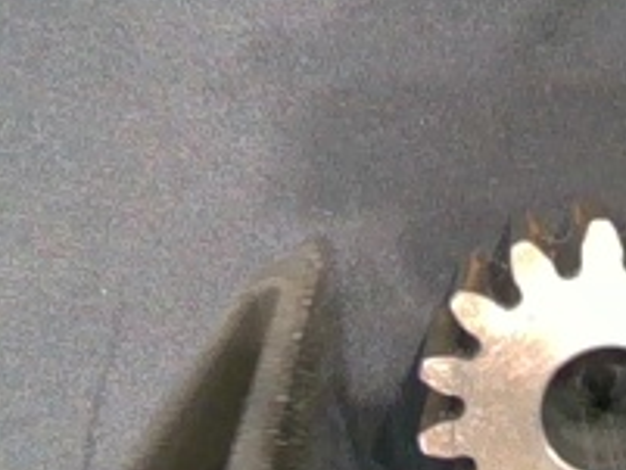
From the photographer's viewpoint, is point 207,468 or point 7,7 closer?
point 207,468

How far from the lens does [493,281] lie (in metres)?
0.12

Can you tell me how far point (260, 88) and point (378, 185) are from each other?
0.02 m

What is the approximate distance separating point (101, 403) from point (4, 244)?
0.083 feet

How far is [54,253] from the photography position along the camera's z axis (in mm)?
144

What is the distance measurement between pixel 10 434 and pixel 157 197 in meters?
0.04

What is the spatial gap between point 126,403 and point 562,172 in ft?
0.22

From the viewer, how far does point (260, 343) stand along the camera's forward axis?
0.346 ft

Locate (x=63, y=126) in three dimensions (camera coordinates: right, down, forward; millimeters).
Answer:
(-32, -14, 140)

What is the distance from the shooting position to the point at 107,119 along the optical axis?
139mm

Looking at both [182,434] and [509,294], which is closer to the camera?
[182,434]

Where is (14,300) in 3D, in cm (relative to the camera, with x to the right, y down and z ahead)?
(-4.0, 0.9, 14.6)

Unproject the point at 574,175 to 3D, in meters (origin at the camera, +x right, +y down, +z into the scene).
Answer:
(0.034, -0.008, 0.128)

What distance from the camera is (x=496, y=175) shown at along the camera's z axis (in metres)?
0.13

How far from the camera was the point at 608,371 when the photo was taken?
11.7 cm

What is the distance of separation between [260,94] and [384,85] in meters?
0.02

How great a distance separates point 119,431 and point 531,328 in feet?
0.22

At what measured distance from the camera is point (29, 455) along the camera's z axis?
150 millimetres

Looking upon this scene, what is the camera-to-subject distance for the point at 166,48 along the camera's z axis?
0.14 meters

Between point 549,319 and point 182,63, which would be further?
point 182,63

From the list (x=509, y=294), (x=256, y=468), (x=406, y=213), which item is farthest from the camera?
(x=406, y=213)

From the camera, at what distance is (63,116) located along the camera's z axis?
140 mm

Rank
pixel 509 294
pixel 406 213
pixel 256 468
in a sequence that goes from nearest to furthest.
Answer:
pixel 256 468
pixel 509 294
pixel 406 213
